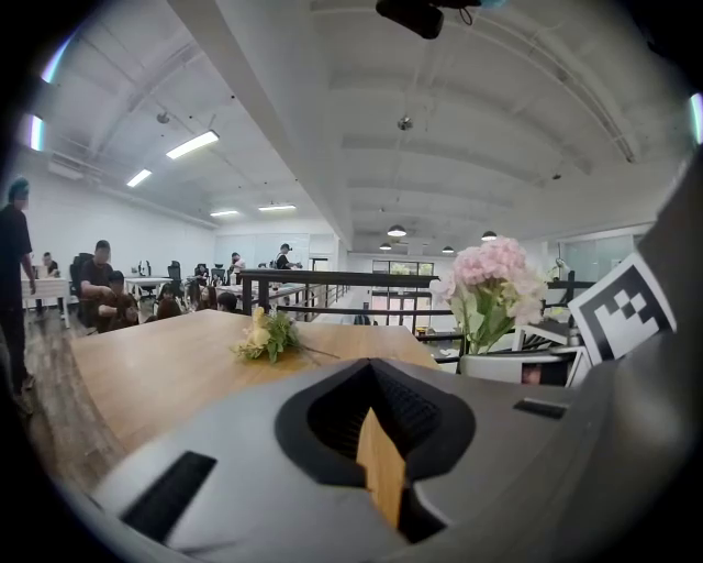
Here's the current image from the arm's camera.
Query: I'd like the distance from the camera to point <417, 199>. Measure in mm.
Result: approx. 4590 mm
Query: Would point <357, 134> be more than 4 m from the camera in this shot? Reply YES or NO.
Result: NO
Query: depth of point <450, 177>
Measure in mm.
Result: approx. 3438 mm
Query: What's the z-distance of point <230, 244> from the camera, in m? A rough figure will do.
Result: approx. 4.53 m
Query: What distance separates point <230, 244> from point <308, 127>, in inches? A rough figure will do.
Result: approx. 194 in
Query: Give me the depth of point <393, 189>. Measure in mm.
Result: approx. 4185 mm
